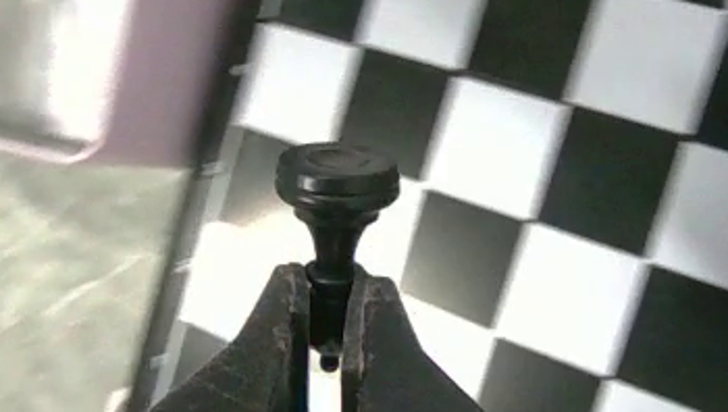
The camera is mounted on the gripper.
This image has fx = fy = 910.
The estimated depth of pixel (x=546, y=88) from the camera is 23.7cm.
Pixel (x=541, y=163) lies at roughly 23.8cm from the camera.
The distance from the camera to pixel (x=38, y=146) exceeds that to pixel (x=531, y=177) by 3.8cm.
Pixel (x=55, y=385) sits 32.7cm from the camera.
